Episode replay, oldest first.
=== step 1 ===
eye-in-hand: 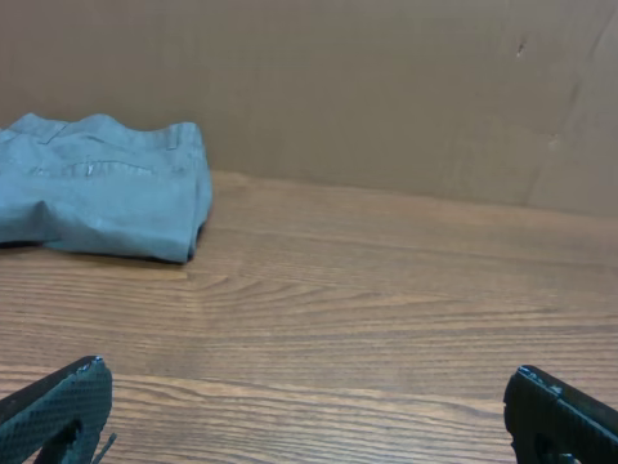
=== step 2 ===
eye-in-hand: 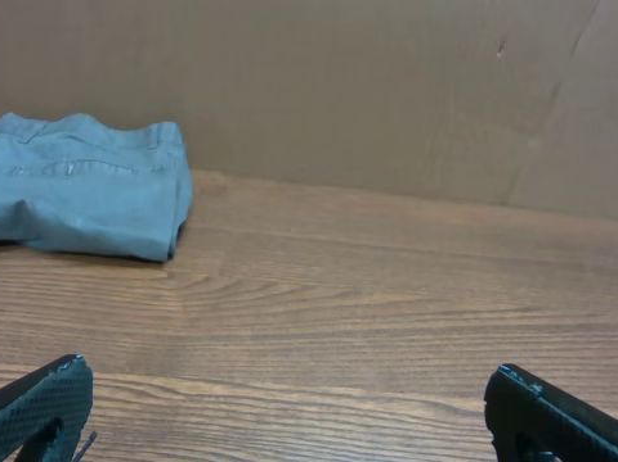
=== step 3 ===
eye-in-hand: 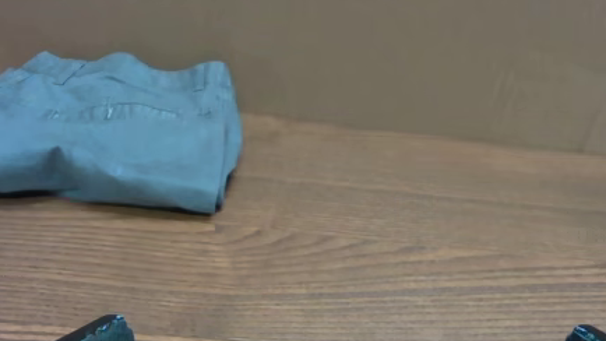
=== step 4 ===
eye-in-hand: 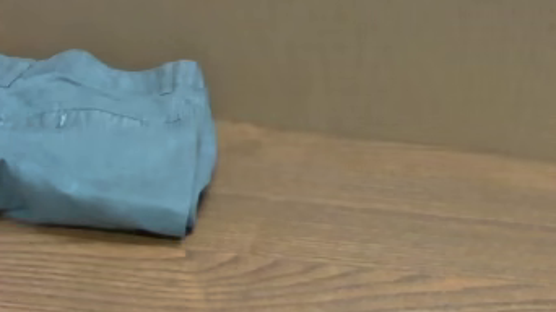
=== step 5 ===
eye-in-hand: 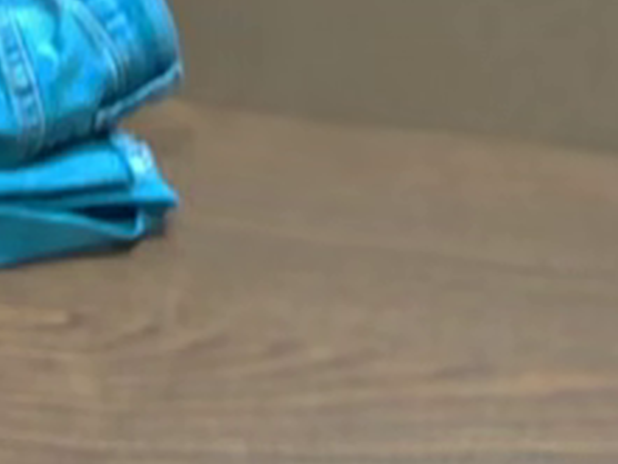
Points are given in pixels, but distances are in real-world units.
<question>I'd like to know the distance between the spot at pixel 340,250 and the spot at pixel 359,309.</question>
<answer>about 52 mm</answer>
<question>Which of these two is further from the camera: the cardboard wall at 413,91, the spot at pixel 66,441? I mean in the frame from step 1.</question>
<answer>the cardboard wall at 413,91</answer>
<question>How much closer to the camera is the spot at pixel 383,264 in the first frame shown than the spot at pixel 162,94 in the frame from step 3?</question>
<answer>69 mm</answer>
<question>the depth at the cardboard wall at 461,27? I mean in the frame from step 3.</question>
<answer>about 535 mm</answer>
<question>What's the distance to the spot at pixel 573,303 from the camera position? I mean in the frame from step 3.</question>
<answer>about 341 mm</answer>
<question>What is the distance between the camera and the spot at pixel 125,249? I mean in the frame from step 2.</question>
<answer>about 375 mm</answer>
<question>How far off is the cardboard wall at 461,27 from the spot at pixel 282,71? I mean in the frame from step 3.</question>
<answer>about 227 mm</answer>
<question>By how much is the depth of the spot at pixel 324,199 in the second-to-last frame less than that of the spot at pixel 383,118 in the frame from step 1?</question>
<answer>85 mm</answer>
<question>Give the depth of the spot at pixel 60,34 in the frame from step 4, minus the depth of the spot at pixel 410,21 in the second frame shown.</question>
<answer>87 mm</answer>
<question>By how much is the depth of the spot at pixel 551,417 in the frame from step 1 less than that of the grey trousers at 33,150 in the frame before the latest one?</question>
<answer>344 mm</answer>
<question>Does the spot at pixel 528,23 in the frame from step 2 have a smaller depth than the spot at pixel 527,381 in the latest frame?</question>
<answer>nope</answer>
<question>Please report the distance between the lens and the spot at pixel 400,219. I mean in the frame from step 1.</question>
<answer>about 549 mm</answer>
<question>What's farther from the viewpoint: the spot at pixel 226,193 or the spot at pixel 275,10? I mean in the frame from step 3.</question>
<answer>the spot at pixel 275,10</answer>
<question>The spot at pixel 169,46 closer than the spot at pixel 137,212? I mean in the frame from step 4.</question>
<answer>nope</answer>
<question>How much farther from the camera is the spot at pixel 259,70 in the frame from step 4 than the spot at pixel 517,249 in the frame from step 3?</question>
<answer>191 mm</answer>
